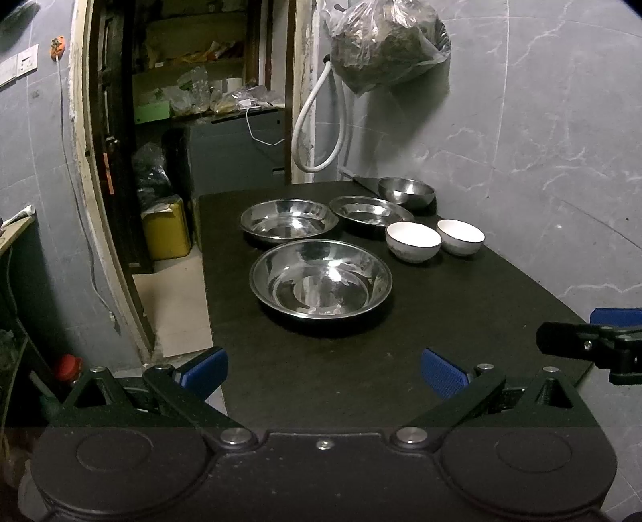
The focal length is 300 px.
> How far from the camera would you say the spot at pixel <374, 382> is? I need it in cm. Leave out the unit.
25.6
> Tell me how far it is between the spot at pixel <374, 382> and the spot at pixel <251, 65>. I need it in cm. Leave out the unit.
209.9
> Which is the more distant of the spot at pixel <251, 65> and the spot at pixel <452, 350>?
spot at pixel <251, 65>
